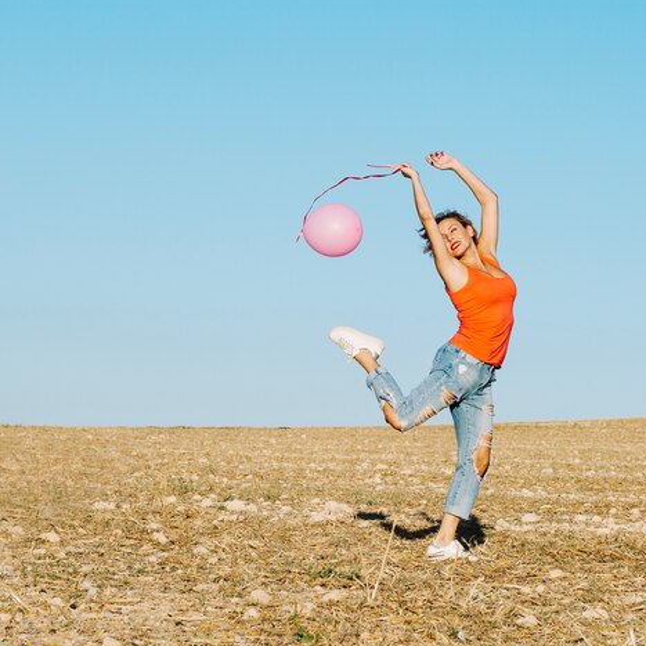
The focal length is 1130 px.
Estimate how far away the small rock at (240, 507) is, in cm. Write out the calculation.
Edges: (223, 506), (256, 507)
True span ~ 31.7 cm
Span in the image = sqrt((256 - 223)**2 + (507 - 506)**2) = 33 px
Depth = focal length * true span / span in the image = 1130 * 31.7 / 33 = 1085.5 cm
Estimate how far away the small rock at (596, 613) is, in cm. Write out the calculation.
Edges: (581, 614), (608, 615)
True span ~ 16.2 cm
Span in the image = sqrt((608 - 581)**2 + (615 - 614)**2) = 27 px
Depth = focal length * true span / span in the image = 1130 * 16.2 / 27 = 678.0 cm
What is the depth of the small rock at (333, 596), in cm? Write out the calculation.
Edges: (320, 597), (346, 595)
True span ~ 16.3 cm
Span in the image = sqrt((346 - 320)**2 + (597 - 595)**2) = 26 px
Depth = focal length * true span / span in the image = 1130 * 16.3 / 26 = 708.4 cm
